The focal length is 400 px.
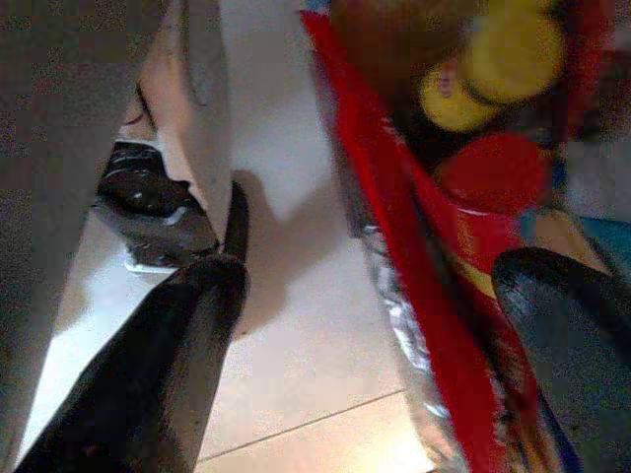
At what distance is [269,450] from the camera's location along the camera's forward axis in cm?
56.7

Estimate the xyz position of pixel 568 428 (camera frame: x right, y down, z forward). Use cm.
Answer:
(4.7, 3.6, 7.2)

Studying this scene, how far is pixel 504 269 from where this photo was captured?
0.094m

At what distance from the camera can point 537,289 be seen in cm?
8.2

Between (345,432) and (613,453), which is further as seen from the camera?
(345,432)

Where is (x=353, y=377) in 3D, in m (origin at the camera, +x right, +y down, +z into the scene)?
(0.055, 0.203, 0.553)

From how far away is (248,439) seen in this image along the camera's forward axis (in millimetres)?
566

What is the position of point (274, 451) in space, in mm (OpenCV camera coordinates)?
(-57, 316, 567)

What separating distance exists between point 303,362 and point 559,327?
509 mm

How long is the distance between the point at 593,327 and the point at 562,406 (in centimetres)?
1.8

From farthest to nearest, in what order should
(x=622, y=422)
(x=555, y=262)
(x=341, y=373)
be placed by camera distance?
1. (x=341, y=373)
2. (x=555, y=262)
3. (x=622, y=422)

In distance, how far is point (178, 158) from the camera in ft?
0.673

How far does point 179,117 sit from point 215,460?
54.6 centimetres

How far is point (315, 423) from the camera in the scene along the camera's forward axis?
56.1 centimetres

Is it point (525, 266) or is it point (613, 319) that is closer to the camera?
point (613, 319)

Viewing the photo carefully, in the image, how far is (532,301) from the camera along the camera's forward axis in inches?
3.28

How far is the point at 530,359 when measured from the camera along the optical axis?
85 mm

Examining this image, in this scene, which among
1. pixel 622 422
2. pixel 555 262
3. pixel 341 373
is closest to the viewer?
pixel 622 422

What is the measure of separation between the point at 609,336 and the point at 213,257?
7.9 centimetres

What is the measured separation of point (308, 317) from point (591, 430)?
49.2 cm

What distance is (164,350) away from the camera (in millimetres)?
62

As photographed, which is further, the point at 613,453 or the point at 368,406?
the point at 368,406

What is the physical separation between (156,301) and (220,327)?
0.64 inches
